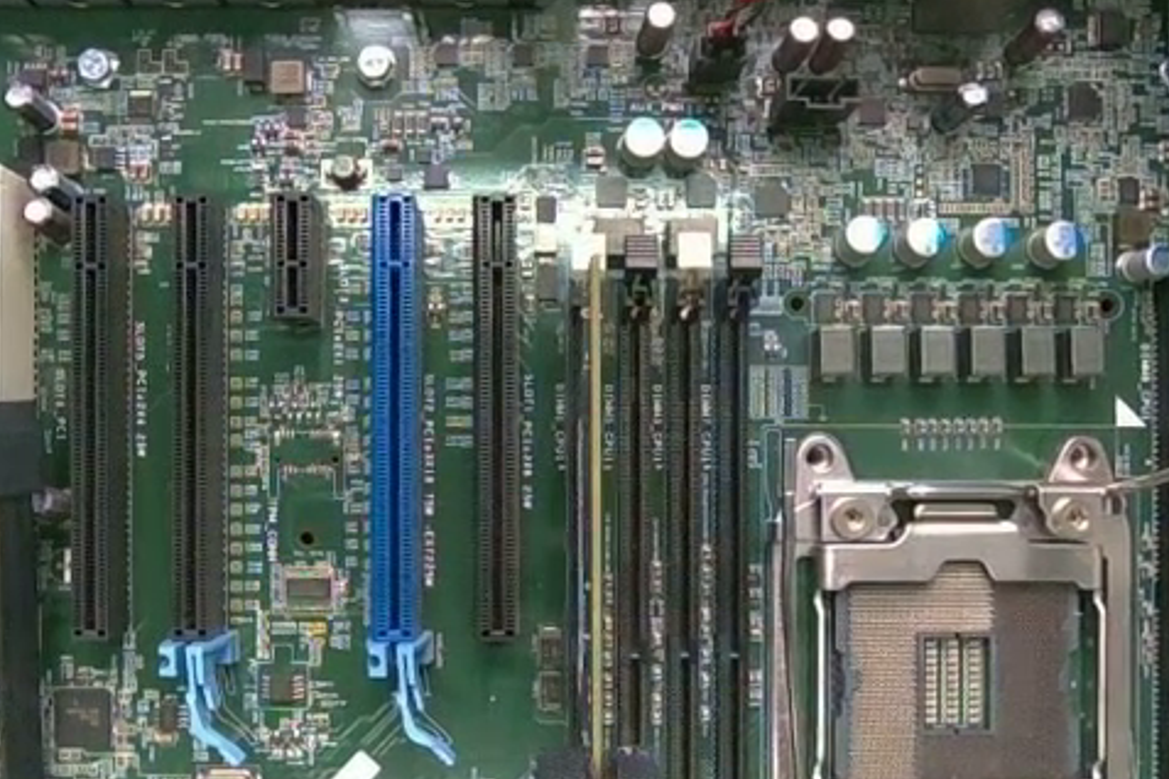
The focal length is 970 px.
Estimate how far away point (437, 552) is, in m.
0.202
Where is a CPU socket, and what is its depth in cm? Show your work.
Position in the image: (949, 613)
Opposite edges: (773, 678), (1133, 678)
Size in pixels = 1133 − 773 = 360 px
True size ≈ 7.7 cm
Distance from the camera = focal length × true size / size in pixels = 970 × 7.7 / 360 = 20.7 cm
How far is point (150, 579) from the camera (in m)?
0.203
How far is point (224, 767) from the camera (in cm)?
20.2
